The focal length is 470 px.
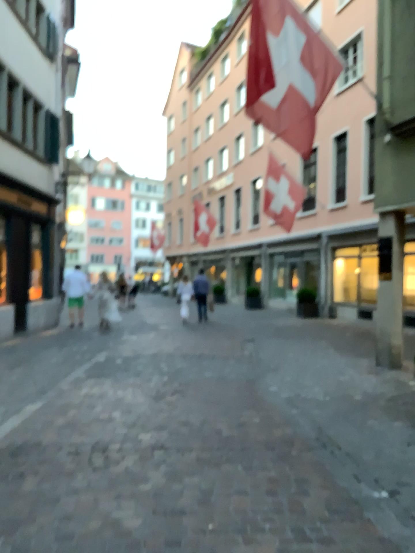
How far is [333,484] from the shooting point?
310cm

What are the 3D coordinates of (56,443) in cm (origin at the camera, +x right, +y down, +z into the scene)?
(-118, 136, 368)

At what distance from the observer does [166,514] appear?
2588mm

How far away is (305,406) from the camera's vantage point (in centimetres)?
488

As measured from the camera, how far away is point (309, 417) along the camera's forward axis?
4.55 metres

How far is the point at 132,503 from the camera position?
271 cm

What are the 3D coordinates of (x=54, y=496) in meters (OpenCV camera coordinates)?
(-0.91, 1.35, 2.79)

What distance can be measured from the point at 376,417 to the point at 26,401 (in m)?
3.49

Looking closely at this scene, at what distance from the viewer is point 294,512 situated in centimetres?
269

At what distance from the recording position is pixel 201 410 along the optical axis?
15.1ft

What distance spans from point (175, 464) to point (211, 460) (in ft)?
0.91

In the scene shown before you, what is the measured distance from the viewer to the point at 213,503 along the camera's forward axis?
8.95 feet

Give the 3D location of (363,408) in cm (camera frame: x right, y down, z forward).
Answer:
(162, 142, 484)

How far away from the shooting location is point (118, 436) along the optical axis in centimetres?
382
